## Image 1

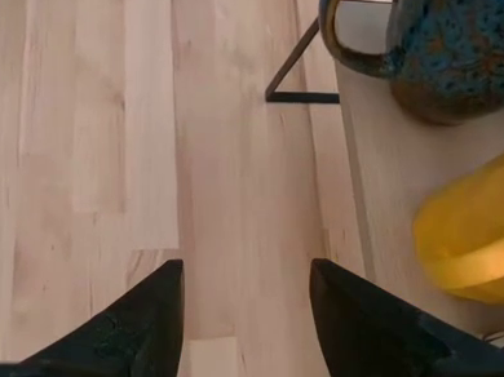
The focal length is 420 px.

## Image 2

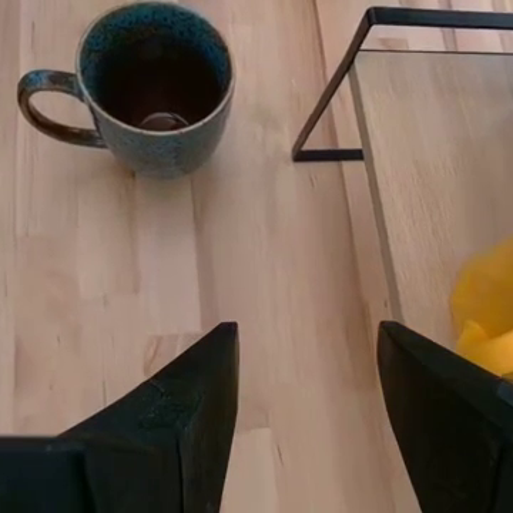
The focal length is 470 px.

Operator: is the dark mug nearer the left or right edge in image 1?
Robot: right
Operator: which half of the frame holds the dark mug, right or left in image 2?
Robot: left
